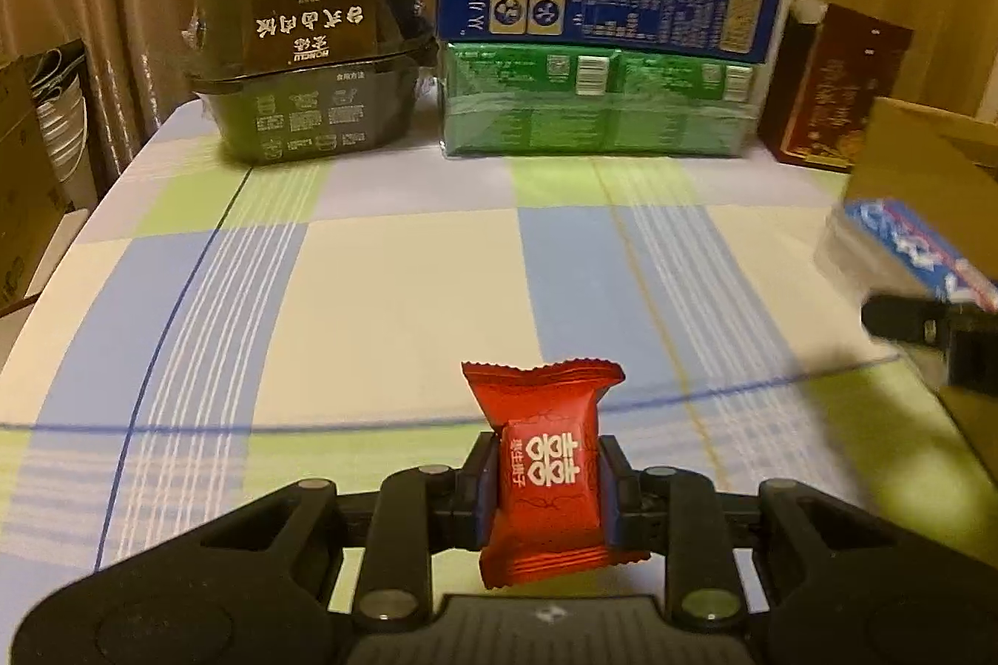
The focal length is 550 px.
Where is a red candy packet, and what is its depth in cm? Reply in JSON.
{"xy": [546, 531], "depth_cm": 13.4}
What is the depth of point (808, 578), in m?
0.062
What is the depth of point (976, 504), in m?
0.225
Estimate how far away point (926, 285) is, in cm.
17.2
